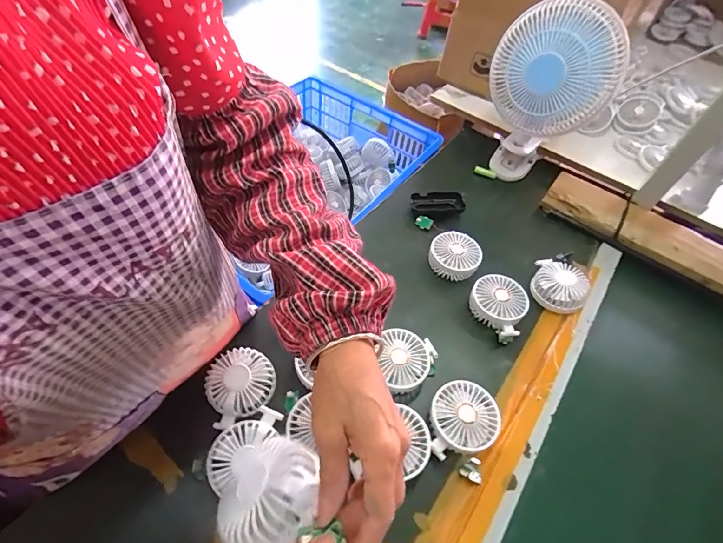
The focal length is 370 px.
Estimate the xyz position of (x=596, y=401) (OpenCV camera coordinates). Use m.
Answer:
(0.383, 0.211, 0.603)

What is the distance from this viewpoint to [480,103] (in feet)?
2.988

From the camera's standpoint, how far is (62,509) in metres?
0.545

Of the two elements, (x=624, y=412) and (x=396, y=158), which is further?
(x=396, y=158)

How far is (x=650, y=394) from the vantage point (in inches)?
22.87

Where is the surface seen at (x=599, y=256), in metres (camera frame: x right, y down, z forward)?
(0.458, -0.028, 0.712)

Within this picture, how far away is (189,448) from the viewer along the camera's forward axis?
53.2 cm

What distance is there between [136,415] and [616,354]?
71.9 centimetres

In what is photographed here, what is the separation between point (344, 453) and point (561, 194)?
0.707 meters

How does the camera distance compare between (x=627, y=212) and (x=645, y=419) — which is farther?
(x=627, y=212)

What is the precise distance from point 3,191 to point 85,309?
0.355 ft

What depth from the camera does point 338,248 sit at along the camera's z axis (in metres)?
0.269

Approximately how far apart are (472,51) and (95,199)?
0.972 metres

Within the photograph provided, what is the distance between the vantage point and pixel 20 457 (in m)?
0.340

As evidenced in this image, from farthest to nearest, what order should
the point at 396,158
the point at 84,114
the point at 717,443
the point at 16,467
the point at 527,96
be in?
1. the point at 396,158
2. the point at 527,96
3. the point at 717,443
4. the point at 16,467
5. the point at 84,114

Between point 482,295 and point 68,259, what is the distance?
1.769 feet

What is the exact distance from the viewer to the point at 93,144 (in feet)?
0.537

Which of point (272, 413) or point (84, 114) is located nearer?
point (84, 114)

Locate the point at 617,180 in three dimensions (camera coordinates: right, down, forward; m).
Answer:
(0.535, -0.190, 0.775)

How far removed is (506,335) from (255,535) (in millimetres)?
440

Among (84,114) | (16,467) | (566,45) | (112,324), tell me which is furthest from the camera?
(566,45)

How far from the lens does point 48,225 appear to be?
0.167 m

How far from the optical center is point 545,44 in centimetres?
64.4
